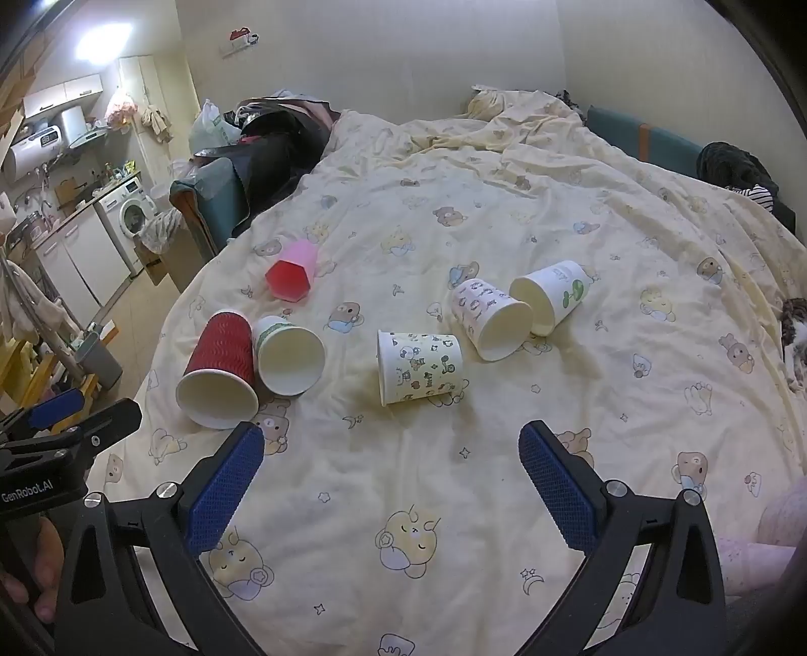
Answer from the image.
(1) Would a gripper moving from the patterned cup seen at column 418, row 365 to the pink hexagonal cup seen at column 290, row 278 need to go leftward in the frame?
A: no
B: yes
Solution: B
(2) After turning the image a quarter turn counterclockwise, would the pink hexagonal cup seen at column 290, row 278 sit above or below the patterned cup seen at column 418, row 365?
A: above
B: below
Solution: B
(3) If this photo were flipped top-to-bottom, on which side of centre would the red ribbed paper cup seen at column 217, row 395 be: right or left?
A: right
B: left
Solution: B
